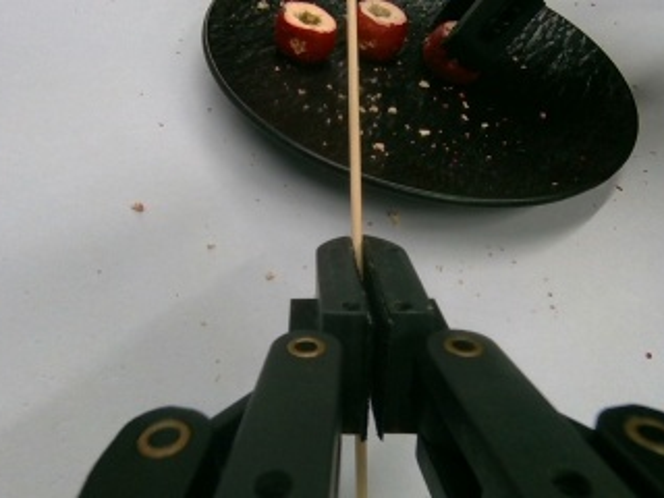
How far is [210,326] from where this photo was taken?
139 mm

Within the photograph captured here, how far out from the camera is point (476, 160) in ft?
0.621

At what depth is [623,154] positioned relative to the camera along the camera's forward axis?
19.3cm

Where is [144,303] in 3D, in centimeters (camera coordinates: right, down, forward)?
(-6.0, 1.7, 13.9)

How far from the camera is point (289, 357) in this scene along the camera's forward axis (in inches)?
2.71

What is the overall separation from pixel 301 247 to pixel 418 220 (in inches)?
1.95

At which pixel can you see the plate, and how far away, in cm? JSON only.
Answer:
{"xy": [534, 156], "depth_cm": 19.7}

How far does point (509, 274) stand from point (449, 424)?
0.396 feet

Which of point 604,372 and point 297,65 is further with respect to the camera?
point 297,65

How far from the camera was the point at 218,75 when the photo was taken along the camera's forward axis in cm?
17.8

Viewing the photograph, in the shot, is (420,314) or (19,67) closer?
(420,314)

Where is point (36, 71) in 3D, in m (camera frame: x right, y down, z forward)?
(-0.135, -0.081, 0.197)

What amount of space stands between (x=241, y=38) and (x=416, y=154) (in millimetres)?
99

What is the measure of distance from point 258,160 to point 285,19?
2.72 inches

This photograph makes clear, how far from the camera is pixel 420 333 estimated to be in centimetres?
7.7

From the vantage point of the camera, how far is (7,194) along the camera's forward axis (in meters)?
0.155

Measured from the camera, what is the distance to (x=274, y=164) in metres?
0.186

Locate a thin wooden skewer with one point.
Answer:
(353, 133)

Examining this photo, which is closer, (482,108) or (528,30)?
(482,108)
